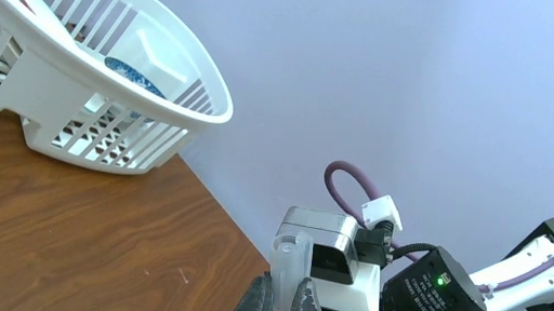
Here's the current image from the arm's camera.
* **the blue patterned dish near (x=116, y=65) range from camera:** 65.5 centimeters.
